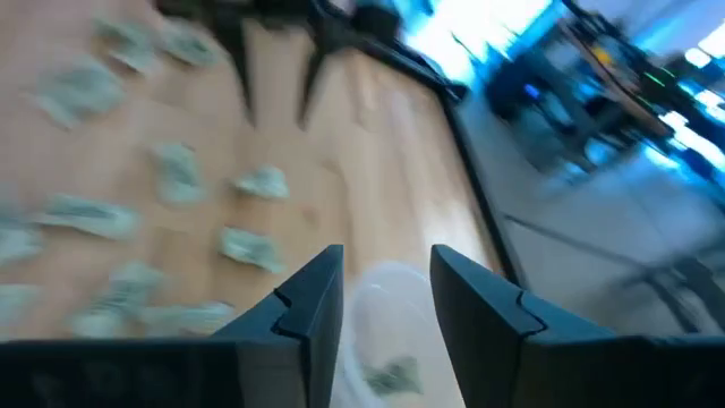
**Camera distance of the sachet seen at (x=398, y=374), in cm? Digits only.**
26.7

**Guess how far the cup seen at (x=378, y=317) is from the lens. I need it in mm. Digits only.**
270

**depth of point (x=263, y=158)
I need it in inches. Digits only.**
14.4

